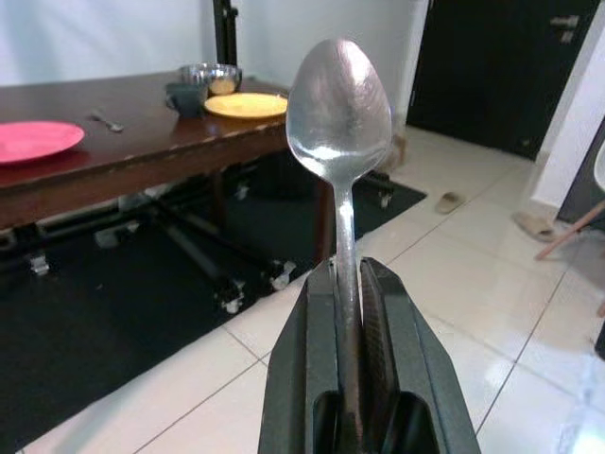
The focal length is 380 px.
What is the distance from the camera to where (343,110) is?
0.416ft

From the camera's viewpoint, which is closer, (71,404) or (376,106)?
(376,106)

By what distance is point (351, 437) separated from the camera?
0.239 feet

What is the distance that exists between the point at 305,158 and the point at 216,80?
872mm

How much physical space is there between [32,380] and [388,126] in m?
1.160

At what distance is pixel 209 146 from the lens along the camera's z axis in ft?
2.327

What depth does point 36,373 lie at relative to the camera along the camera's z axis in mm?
966

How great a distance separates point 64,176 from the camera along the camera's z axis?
54.2cm

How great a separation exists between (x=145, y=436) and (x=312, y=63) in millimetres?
968

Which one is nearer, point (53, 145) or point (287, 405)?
point (287, 405)

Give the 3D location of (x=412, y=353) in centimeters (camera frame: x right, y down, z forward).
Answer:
(2.0, 2.4, 7.0)

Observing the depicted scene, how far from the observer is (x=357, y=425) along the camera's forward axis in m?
0.074

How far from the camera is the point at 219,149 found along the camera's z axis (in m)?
0.737

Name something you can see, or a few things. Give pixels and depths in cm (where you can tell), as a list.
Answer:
- silver spoon (338,105): 12.7 cm
- metal bowl (209,74): 96.6 cm
- fork (100,117): 77.4 cm
- dark cup (184,97): 81.0 cm
- black mat (95,322)
- dark door (497,66)

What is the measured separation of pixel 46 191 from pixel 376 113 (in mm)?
562

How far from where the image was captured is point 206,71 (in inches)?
38.40

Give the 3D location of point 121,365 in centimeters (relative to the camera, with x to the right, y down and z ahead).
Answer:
(-47.8, 37.8, 99.7)

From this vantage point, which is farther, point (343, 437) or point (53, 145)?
point (53, 145)
